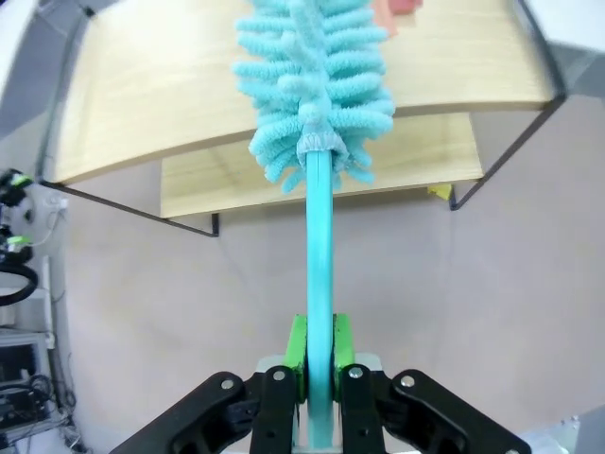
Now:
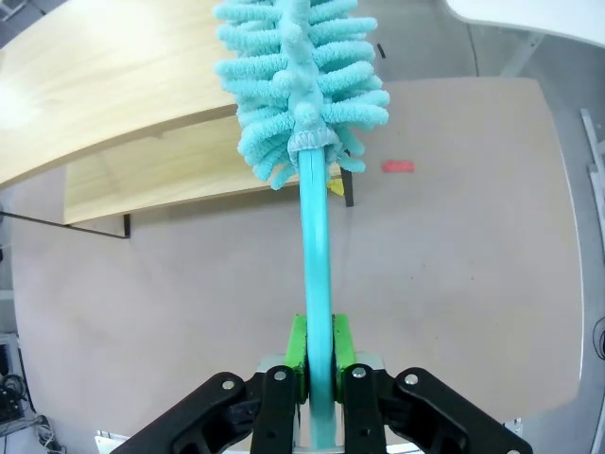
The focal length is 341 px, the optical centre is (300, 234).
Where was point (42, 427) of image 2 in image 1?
[68, 429]
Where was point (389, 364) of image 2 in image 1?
[486, 362]
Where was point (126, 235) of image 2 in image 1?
[214, 233]
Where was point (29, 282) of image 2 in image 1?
[88, 281]
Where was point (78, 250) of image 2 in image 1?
[153, 248]
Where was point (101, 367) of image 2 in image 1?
[176, 373]
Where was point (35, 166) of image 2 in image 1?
[203, 140]
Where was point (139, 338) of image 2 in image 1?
[226, 342]
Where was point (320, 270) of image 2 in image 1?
moved
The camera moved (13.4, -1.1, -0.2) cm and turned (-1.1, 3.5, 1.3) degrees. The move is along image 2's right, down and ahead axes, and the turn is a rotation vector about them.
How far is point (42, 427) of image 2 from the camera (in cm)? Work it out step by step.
Match in image 1: (68, 429)
Lens distortion: too large to triangulate
Estimated depth ≈ 146.8 cm
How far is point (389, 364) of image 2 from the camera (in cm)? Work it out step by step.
Match in image 1: (486, 362)
Lens distortion: too large to triangulate
Estimated depth ≈ 48.3 cm
